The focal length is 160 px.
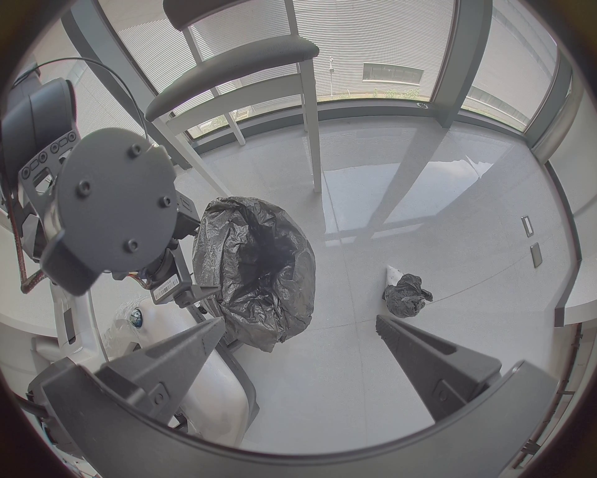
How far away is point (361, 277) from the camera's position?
0.464 metres

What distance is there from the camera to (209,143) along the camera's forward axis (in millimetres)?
709

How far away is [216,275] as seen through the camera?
0.785ft

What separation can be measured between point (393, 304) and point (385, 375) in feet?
0.867

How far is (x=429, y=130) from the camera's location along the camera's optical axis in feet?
1.979

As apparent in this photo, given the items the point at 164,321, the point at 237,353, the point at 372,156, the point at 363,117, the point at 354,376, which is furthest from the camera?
the point at 363,117

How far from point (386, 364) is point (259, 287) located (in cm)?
44.7

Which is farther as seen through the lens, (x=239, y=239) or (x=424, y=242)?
(x=424, y=242)

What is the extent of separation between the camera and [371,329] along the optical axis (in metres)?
0.411

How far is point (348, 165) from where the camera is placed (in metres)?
0.595

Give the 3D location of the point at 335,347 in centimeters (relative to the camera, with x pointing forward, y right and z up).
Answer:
(41.1, 10.9, -31.5)

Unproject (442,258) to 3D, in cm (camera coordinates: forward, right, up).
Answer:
(43.1, 48.9, -6.4)

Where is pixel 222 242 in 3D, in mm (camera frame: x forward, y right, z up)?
(270, -135, -5)

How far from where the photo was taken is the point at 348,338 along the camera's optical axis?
0.414 meters

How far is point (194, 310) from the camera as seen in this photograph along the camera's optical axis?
12.47 inches

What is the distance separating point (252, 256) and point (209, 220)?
0.359 ft

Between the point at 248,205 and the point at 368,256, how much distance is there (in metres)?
0.383

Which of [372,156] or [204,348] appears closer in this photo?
[204,348]

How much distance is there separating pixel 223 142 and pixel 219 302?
2.702 ft

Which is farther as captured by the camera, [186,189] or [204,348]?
[186,189]

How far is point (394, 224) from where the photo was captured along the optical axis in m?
0.495

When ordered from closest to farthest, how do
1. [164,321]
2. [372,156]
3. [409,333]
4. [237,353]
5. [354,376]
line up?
[409,333]
[164,321]
[354,376]
[237,353]
[372,156]

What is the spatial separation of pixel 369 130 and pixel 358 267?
0.643 meters
